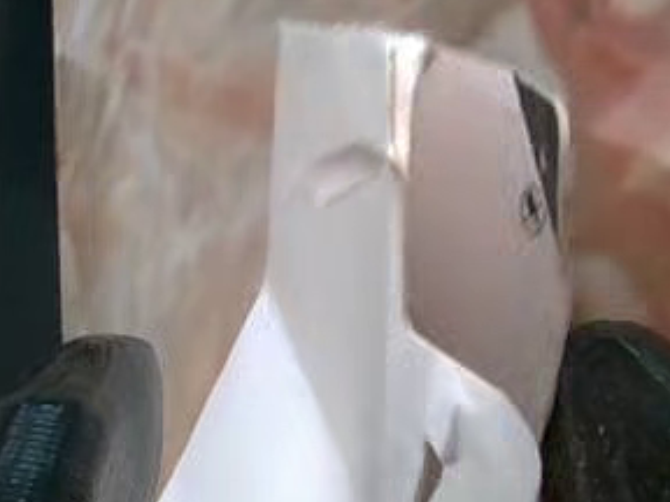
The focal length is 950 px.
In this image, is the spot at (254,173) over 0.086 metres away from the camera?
yes
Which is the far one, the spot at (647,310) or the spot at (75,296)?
the spot at (75,296)
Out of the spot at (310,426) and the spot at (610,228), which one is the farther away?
the spot at (310,426)
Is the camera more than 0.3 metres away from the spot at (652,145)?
no
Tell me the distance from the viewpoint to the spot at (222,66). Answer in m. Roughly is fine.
approx. 0.23 metres
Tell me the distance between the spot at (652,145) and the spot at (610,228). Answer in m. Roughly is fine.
approx. 0.01 metres
